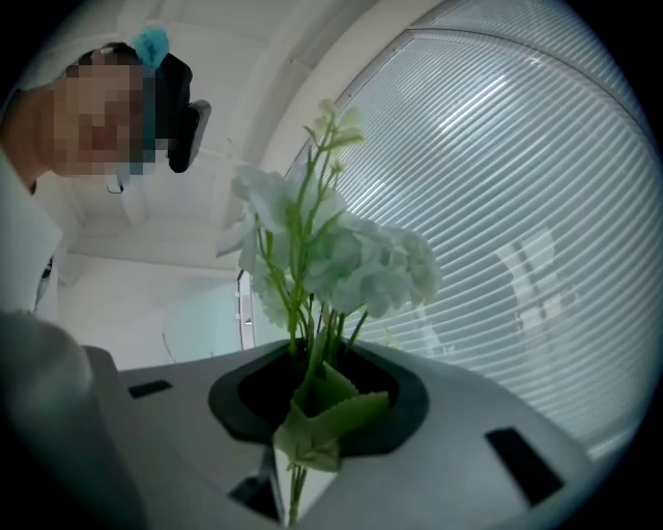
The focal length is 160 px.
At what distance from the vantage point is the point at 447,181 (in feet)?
0.971

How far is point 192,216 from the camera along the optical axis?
2222 mm

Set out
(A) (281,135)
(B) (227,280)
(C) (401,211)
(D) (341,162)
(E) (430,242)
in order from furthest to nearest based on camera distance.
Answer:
(B) (227,280) → (A) (281,135) → (D) (341,162) → (C) (401,211) → (E) (430,242)

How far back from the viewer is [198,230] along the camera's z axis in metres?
2.396

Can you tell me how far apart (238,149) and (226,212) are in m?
1.166

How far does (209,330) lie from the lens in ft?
5.905

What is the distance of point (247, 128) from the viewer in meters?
1.374

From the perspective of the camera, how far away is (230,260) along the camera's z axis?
2.508m

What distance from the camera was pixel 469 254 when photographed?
0.259 m

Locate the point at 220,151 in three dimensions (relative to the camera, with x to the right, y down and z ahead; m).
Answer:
(-1.381, -1.425, 1.500)

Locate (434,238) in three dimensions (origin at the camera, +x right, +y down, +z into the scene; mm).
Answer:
(247, -58, 323)

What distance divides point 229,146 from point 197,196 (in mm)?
1024

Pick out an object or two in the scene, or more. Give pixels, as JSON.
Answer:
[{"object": "flowers", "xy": [337, 258]}]

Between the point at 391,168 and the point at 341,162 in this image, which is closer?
the point at 391,168

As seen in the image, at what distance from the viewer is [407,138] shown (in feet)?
1.225

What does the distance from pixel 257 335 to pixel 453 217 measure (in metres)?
1.640

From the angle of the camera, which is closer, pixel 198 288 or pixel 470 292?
pixel 470 292

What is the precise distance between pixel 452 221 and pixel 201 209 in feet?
10.542
